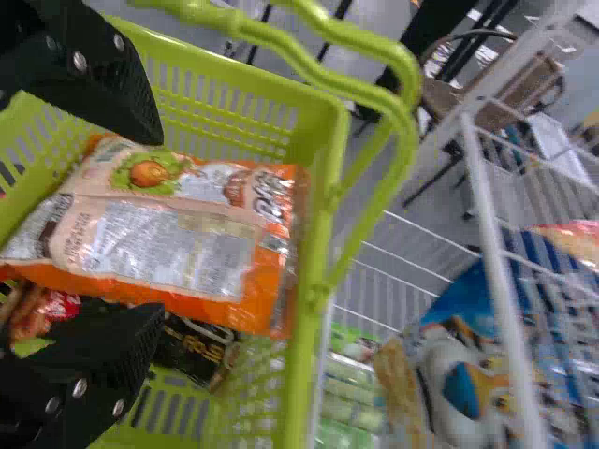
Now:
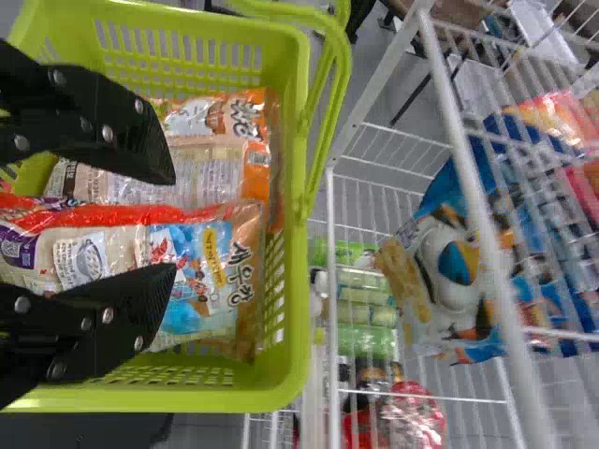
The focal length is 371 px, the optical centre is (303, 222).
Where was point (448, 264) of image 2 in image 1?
[456, 389]
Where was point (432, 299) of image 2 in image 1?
[431, 427]
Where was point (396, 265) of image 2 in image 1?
[394, 373]
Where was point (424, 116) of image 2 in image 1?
[436, 205]
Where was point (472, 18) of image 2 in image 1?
[494, 123]
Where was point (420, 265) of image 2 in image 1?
[422, 381]
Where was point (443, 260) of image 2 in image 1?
[450, 382]
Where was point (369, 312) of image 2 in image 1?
[352, 411]
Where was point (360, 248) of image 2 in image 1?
[355, 335]
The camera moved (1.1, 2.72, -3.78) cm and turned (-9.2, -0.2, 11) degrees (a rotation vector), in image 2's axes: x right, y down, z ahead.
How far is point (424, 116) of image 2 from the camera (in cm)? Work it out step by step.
Match in image 1: (436, 205)
Lens distortion: small
With the camera's turn undone = (436, 205) rotated by (9.2, 0.2, -11) degrees = (429, 118)
Shift in x = 429 − 424 = 5 px, too small to triangulate
Depth ≈ 195.6 cm
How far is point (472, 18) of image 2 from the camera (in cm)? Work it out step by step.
Match in image 1: (494, 123)
Lens distortion: small
With the camera's turn undone = (494, 123) rotated by (9.2, 0.2, -11) degrees = (479, 18)
Shift in x = 479 − 472 = 7 px, too small to triangulate
Depth ≈ 163.9 cm
